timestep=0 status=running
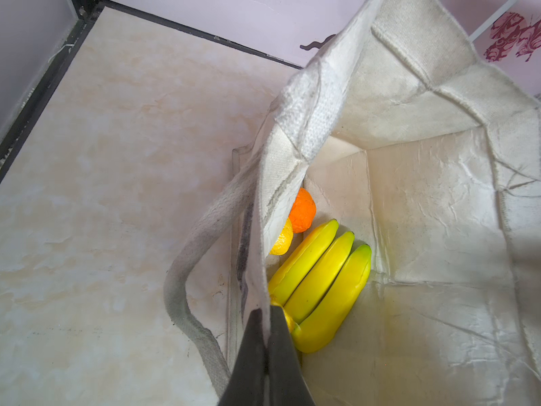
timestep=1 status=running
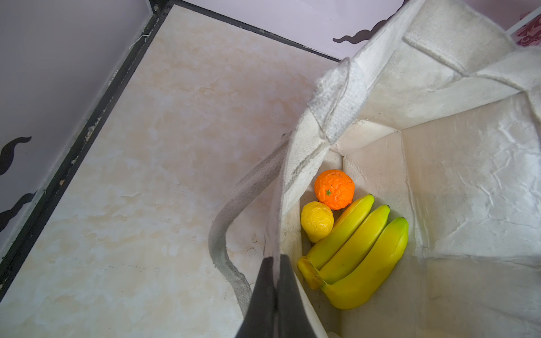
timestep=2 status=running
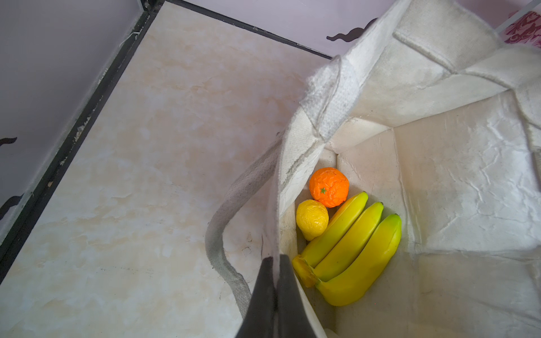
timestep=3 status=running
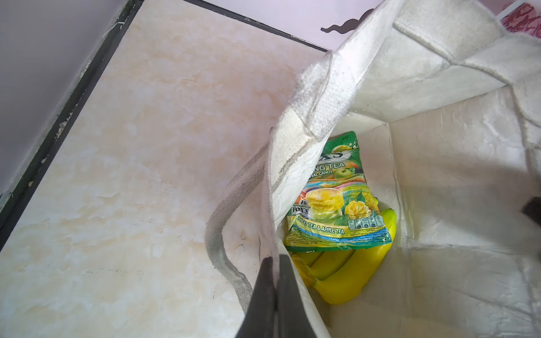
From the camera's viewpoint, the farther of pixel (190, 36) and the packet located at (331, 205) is pixel (190, 36).
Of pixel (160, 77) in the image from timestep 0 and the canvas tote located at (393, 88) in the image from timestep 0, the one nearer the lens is the canvas tote located at (393, 88) in the image from timestep 0.
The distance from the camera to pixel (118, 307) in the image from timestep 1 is 25 cm.
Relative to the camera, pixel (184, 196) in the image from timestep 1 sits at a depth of 32 cm.
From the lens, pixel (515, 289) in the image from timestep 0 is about 23 cm away.
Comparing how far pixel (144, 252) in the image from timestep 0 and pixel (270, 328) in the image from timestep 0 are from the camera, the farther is pixel (144, 252) in the image from timestep 0.
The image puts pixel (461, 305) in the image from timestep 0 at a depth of 25 cm.
